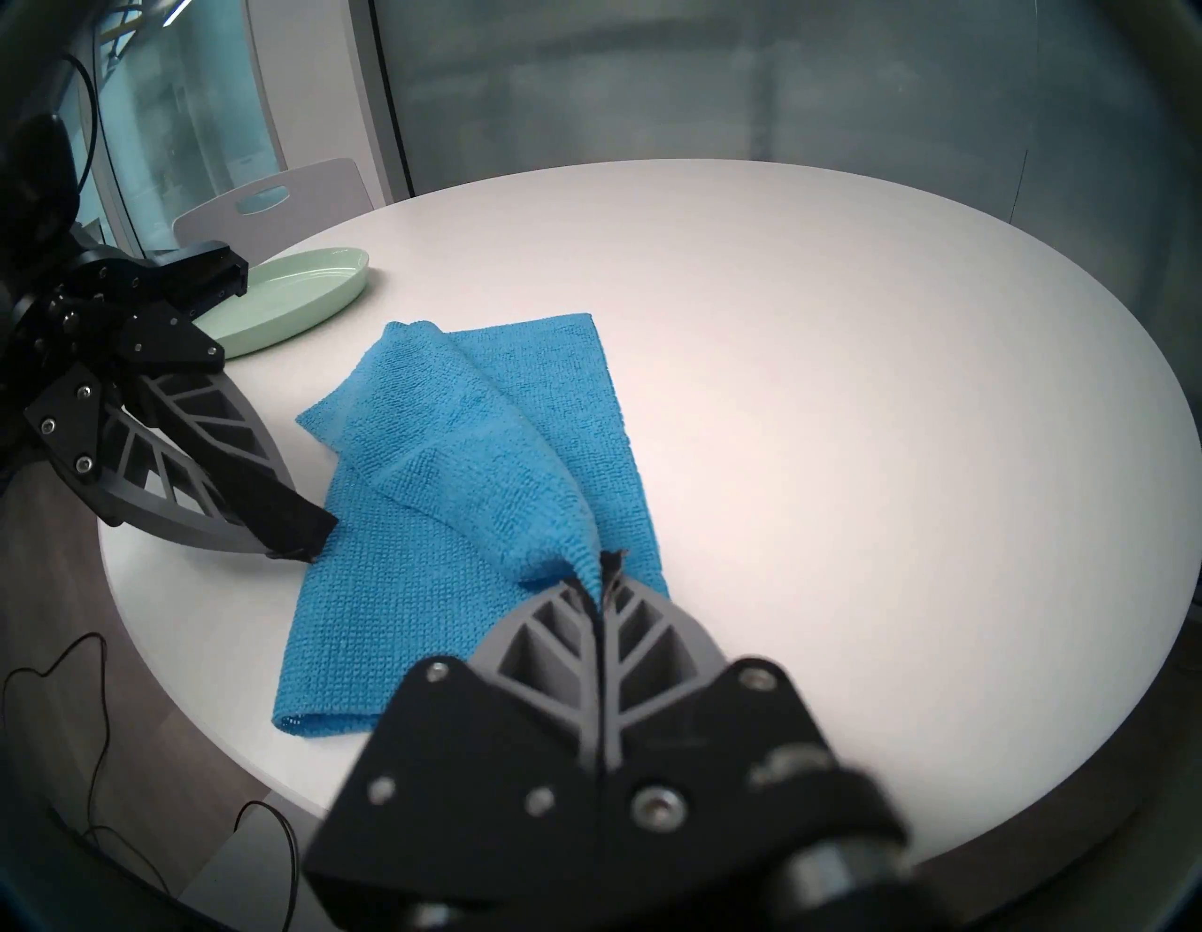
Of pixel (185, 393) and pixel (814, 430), pixel (814, 430) is lower.
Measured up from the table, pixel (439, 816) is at 3 in.
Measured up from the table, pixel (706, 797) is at 3 in.
